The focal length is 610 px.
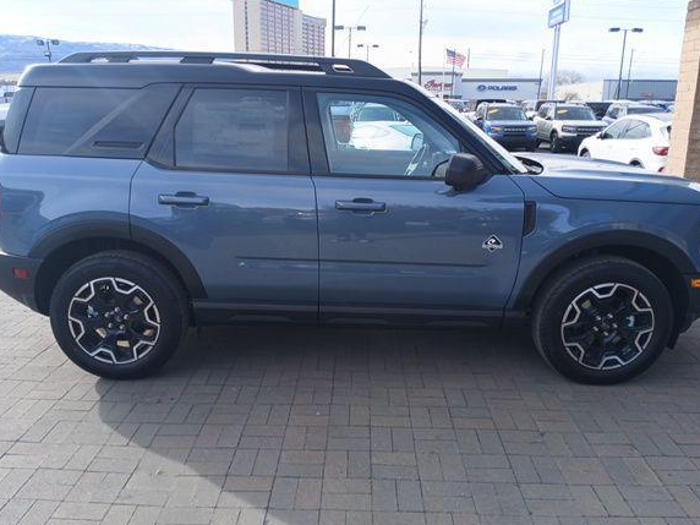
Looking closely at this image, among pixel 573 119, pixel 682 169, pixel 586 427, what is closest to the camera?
pixel 586 427

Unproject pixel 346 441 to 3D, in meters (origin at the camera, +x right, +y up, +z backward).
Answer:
(-0.02, -0.95, -3.27)

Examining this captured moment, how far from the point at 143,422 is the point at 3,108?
10.1m

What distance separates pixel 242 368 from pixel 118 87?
199 cm

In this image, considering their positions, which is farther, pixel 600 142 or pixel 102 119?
pixel 600 142

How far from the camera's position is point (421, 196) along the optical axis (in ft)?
12.0

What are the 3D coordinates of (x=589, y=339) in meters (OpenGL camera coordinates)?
(1.50, -0.48, -3.85)

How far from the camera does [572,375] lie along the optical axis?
154 inches

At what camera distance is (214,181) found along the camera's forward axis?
12.1 ft

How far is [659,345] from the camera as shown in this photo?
384 cm

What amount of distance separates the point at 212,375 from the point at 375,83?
7.09ft

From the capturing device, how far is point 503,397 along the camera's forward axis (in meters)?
3.78

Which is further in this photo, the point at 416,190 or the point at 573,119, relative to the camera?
the point at 573,119

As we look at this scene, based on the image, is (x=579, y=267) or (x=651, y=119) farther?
(x=651, y=119)

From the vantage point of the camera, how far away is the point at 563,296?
3.75m

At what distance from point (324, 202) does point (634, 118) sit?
10.4 meters

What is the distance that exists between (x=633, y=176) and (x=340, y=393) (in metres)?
2.34

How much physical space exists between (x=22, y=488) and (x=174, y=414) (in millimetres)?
882

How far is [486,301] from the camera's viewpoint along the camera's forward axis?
3.82 m

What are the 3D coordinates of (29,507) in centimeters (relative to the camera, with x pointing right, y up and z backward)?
(-143, -109, -272)

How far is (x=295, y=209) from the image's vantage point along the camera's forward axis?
12.0 ft

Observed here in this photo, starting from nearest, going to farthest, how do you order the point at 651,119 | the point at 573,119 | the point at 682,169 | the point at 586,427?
the point at 586,427 → the point at 682,169 → the point at 651,119 → the point at 573,119

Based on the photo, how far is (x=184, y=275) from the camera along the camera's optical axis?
3817 mm
